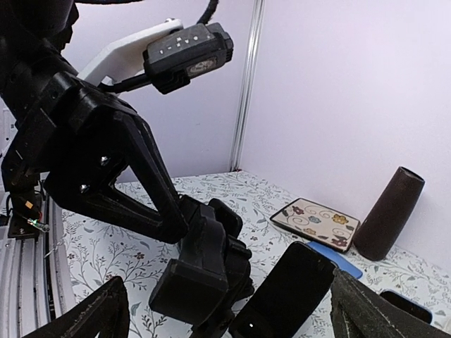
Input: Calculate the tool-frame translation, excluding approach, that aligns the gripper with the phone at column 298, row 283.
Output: The gripper should go 8.0cm to the right and 13.3cm down.
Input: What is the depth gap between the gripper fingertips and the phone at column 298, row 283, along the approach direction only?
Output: That'd be 9.9cm.
